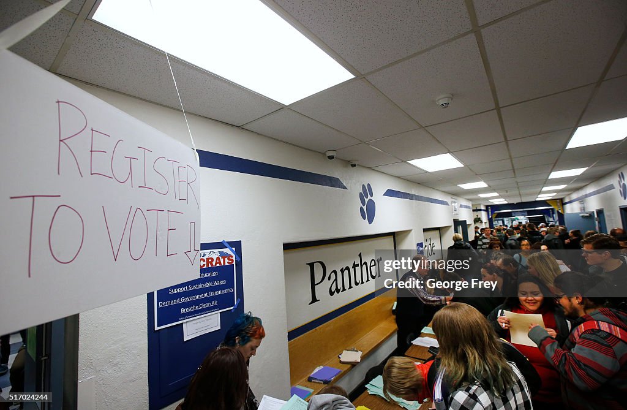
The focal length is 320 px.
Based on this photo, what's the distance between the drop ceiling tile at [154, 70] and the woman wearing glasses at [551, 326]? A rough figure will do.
Somewhere around 2530mm.
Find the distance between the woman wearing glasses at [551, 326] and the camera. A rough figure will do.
That's 1877mm.
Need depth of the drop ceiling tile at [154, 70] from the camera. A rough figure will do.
Its depth is about 1489mm.
